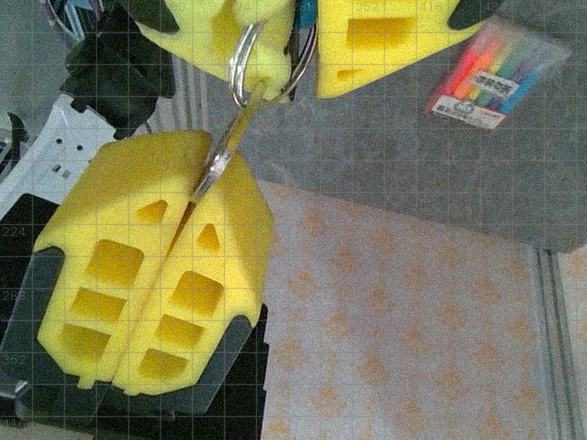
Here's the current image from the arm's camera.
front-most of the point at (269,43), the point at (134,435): The point at (269,43).
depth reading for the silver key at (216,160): 7.8 centimetres.
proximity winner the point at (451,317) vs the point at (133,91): The point at (133,91).
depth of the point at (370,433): 63.1 centimetres.
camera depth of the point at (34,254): 8.5 centimetres.
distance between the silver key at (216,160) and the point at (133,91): 40.3 centimetres.
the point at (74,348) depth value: 9.9 centimetres.
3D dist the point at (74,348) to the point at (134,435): 3.6 centimetres.
